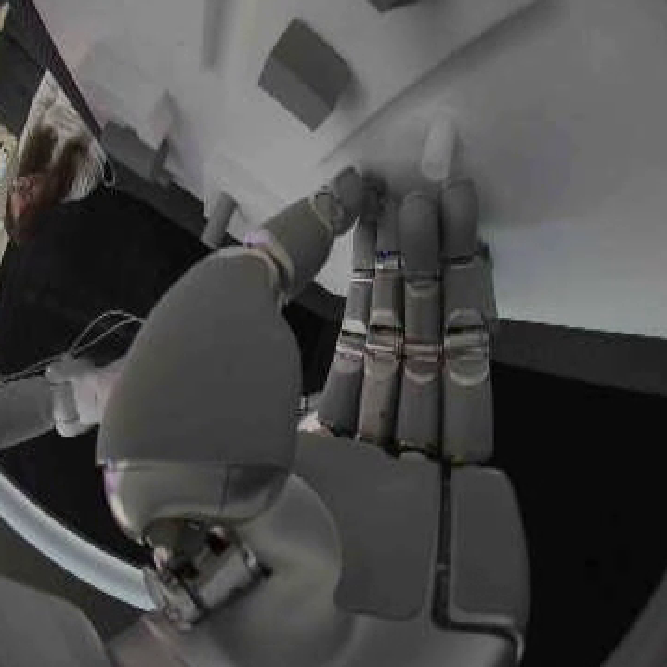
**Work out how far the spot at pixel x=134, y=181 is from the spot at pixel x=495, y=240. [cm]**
55.6 cm

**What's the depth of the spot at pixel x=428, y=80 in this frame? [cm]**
5.6 cm

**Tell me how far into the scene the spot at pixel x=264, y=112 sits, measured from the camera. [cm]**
8.8 cm

